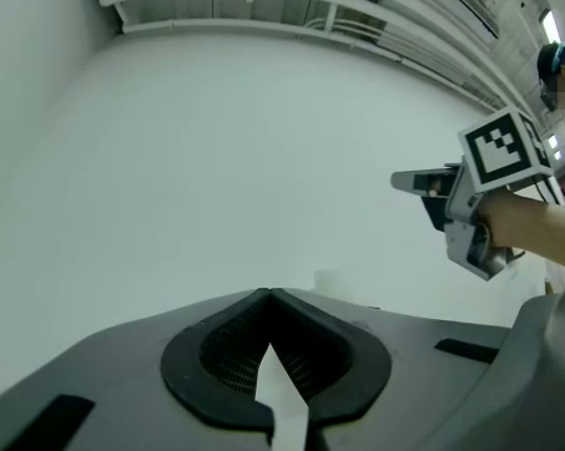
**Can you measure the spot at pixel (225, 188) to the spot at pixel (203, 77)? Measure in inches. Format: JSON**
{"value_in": 21.0}

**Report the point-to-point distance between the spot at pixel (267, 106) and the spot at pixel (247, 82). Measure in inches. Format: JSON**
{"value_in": 6.6}

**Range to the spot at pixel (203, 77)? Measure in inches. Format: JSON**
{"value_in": 22.4}

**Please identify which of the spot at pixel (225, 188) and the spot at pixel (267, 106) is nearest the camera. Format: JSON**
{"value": "spot at pixel (225, 188)"}

